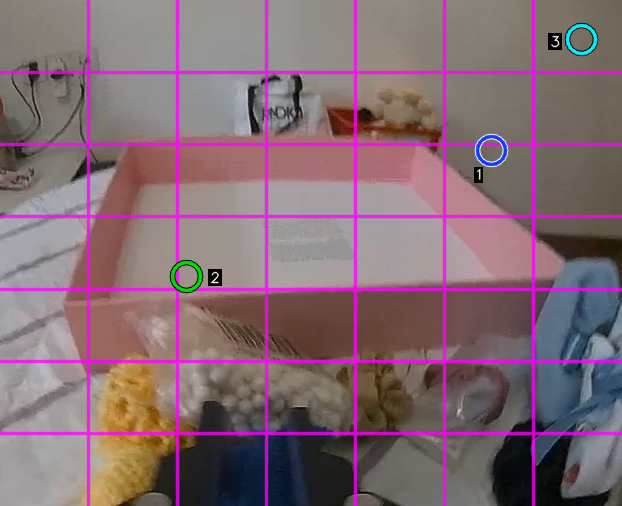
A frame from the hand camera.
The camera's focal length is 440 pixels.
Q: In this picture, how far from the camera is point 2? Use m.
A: About 0.31 m.
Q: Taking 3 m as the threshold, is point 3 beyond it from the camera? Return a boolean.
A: False
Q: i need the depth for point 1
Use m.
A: About 1.95 m.
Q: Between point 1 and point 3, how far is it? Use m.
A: About 0.78 m.
